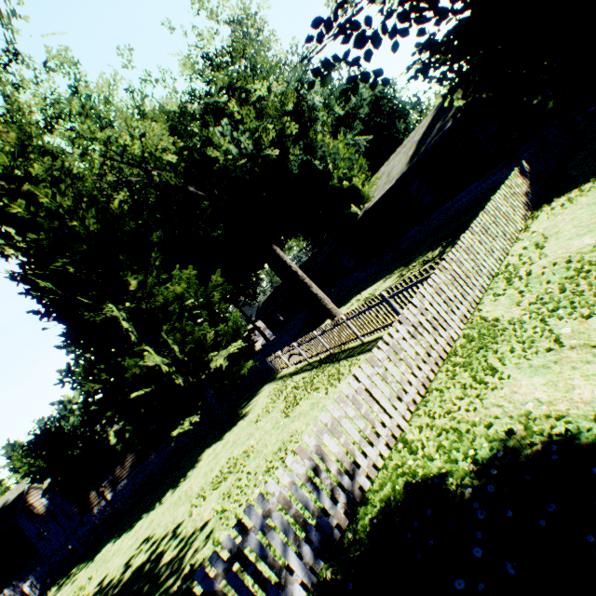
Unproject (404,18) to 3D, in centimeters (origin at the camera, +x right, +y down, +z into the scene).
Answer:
(85, -222, 237)

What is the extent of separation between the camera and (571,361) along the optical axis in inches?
148

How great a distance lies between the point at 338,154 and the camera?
992 inches

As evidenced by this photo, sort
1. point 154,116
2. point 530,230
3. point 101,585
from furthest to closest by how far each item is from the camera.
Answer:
point 154,116, point 101,585, point 530,230

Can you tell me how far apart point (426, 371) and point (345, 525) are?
9.57 feet

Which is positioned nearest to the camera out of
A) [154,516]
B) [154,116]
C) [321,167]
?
[154,516]

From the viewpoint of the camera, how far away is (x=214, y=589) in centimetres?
337

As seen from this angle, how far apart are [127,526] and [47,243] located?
14839 millimetres

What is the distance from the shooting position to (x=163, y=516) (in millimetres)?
11648

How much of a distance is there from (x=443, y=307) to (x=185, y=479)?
14.3 metres

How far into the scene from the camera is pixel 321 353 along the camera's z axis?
14344mm

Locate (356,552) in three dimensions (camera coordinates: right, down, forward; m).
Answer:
(0.73, 3.20, 3.75)

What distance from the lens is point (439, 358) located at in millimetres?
5836

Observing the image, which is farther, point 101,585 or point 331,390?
point 101,585

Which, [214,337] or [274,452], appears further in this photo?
[214,337]

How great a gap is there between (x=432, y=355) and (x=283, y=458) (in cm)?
475

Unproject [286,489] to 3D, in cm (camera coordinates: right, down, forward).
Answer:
(-16, 259, 403)

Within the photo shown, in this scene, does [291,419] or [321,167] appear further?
[321,167]

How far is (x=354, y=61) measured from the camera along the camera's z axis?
104 inches

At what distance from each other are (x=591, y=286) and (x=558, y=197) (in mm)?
5952

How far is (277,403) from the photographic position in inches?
519

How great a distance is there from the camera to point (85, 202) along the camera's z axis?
1677 cm

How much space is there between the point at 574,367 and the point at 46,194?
20.0m
